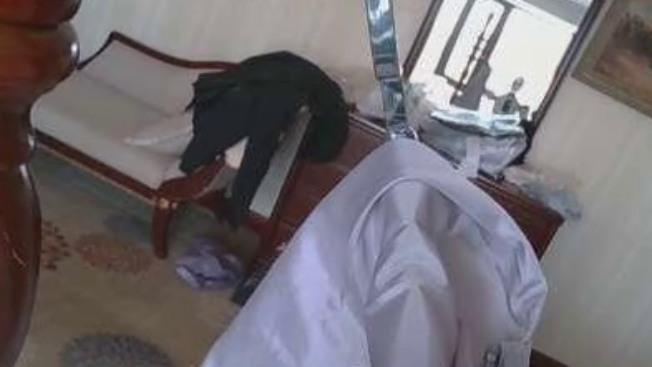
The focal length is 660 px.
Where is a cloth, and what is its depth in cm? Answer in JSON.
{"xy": [249, 100], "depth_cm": 256.9}
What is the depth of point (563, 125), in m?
3.164
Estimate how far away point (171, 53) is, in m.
3.374
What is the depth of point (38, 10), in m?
0.210
